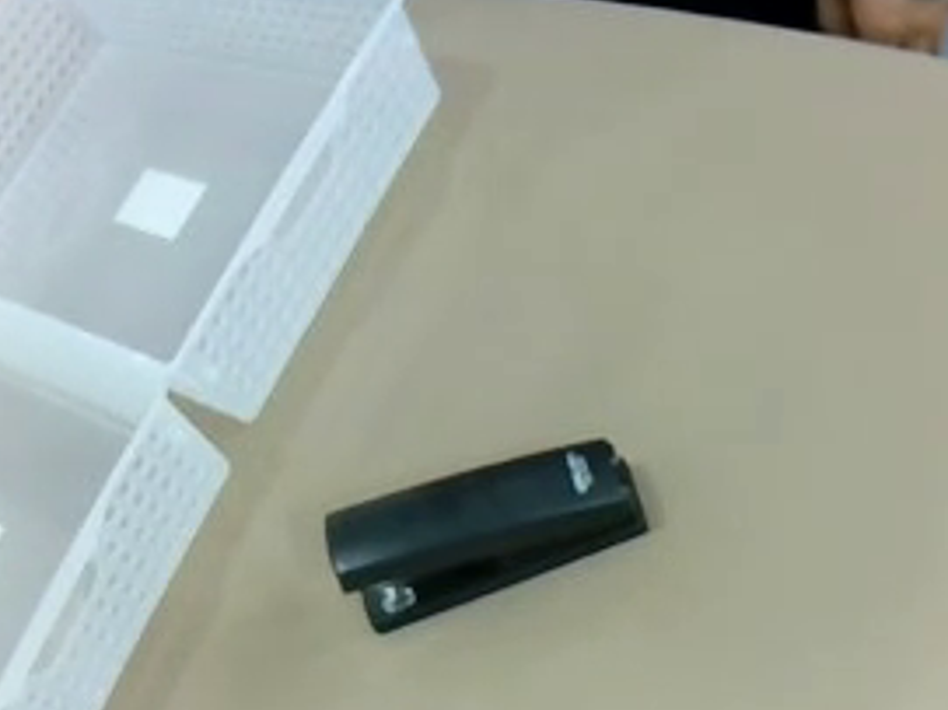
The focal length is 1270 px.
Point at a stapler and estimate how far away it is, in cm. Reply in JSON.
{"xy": [484, 533], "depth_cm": 46.3}
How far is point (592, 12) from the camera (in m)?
0.60
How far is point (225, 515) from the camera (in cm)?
56.5
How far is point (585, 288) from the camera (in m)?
0.54
